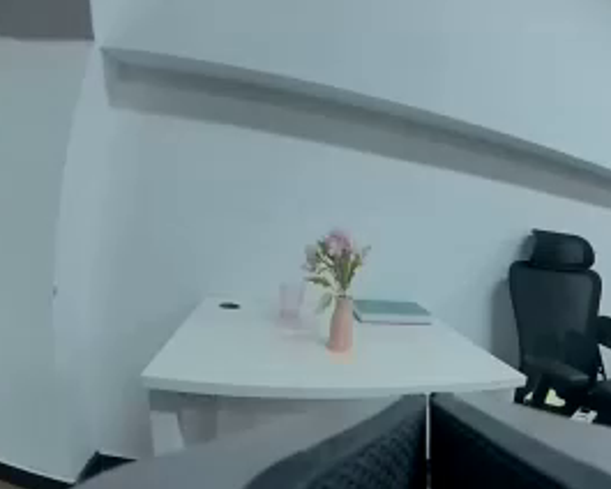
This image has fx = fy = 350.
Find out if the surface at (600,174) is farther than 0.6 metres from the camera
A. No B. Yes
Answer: B. Yes
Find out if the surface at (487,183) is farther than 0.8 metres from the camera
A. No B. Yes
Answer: B. Yes
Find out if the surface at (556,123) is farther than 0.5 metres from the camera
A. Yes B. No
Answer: A. Yes
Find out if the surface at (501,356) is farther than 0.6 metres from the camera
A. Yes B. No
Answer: A. Yes
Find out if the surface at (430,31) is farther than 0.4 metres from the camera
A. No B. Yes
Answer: B. Yes
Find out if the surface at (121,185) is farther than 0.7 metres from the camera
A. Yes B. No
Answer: A. Yes
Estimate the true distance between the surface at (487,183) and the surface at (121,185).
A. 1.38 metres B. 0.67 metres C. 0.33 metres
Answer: A. 1.38 metres
